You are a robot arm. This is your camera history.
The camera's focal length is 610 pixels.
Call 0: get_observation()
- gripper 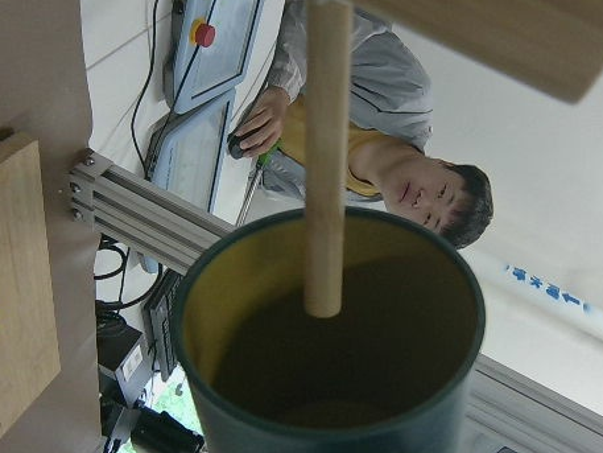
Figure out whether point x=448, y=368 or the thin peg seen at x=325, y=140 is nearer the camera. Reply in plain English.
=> the thin peg seen at x=325, y=140
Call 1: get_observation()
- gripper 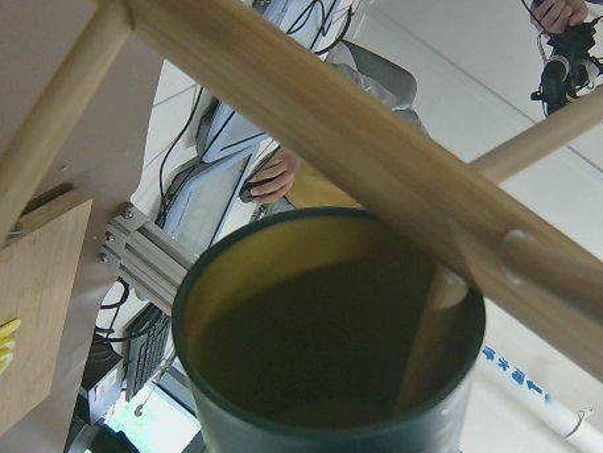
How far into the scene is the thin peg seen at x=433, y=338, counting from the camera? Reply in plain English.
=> That's 159 millimeters.
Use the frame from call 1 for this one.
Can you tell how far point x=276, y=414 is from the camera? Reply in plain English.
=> Approximately 225 millimeters.
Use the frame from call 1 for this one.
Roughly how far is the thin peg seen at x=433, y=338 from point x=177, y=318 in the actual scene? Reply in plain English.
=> My estimate is 67 millimeters.
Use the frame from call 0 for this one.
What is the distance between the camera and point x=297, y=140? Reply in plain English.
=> Around 1529 millimeters.
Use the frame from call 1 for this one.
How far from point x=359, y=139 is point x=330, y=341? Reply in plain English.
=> About 84 millimeters.
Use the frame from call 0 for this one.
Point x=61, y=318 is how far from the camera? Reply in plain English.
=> Point x=61, y=318 sits about 641 millimeters away.
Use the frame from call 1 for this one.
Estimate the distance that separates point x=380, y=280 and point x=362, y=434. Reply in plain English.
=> Roughly 72 millimeters.
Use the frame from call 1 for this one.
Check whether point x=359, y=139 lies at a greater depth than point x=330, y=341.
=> No.
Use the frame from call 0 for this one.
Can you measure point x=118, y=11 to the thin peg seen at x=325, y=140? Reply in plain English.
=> Close to 614 millimeters.
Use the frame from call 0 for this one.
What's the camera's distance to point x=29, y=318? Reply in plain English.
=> 552 millimeters from the camera.
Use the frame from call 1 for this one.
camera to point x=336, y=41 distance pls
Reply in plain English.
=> Roughly 1098 millimeters.
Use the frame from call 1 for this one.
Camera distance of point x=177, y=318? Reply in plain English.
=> 159 millimeters or so.
